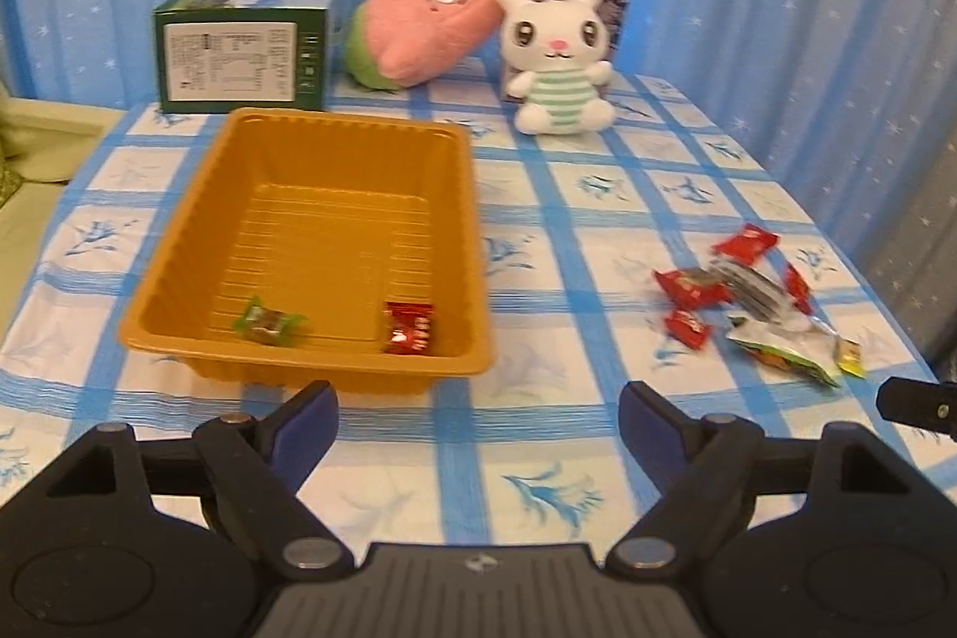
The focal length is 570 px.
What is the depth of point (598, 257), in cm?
49.5
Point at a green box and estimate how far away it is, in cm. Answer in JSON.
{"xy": [247, 36], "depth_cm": 55.0}
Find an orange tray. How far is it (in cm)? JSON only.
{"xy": [319, 215], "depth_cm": 47.4}
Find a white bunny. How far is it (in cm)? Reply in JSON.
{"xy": [556, 43], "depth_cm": 60.0}
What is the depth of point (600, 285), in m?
0.469
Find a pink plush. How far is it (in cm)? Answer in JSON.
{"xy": [412, 30], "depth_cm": 63.5}
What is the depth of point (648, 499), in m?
0.316
